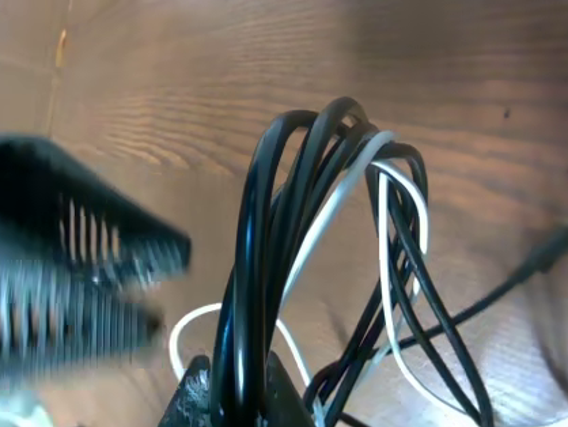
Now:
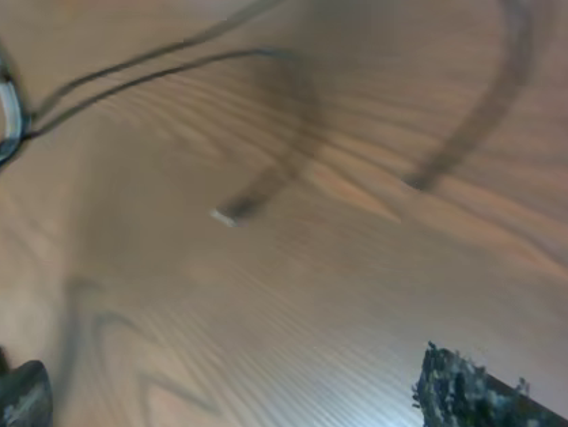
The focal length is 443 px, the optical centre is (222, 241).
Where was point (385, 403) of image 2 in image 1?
out of view
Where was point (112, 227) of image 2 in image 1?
[181, 285]
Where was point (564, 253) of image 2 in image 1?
out of view
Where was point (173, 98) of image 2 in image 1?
[220, 125]
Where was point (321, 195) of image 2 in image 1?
[470, 218]
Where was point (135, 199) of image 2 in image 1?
[201, 249]
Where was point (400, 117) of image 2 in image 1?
out of view
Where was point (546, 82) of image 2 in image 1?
out of view
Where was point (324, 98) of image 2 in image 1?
[437, 91]
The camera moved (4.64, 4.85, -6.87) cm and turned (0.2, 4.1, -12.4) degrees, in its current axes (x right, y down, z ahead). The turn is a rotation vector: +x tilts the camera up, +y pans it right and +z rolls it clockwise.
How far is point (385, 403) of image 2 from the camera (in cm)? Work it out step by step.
Same point in image 1: out of view, so can't triangulate
Estimated depth ≈ 24.9 cm
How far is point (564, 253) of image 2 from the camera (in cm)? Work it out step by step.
Same point in image 1: out of view, so can't triangulate
Estimated depth ≈ 20.7 cm
